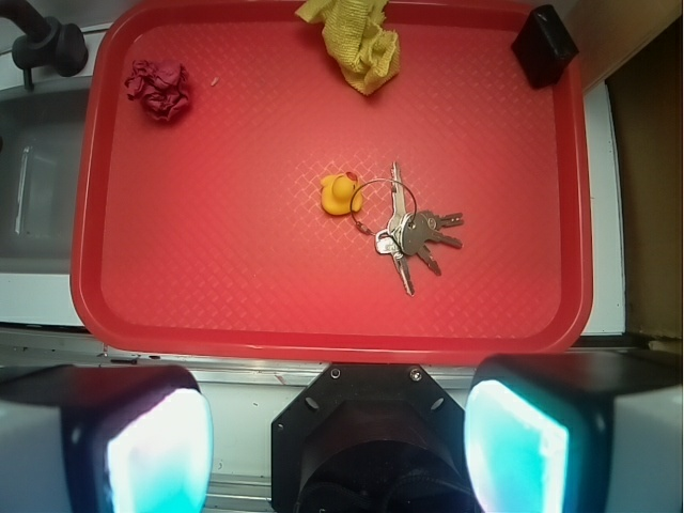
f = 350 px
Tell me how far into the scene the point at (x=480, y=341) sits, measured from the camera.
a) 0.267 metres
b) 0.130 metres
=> a)
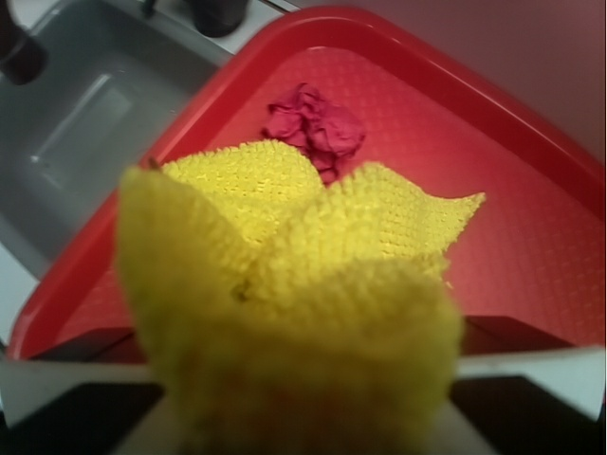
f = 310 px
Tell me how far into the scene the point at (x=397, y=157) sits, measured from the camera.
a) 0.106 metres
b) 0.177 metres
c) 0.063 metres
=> b)
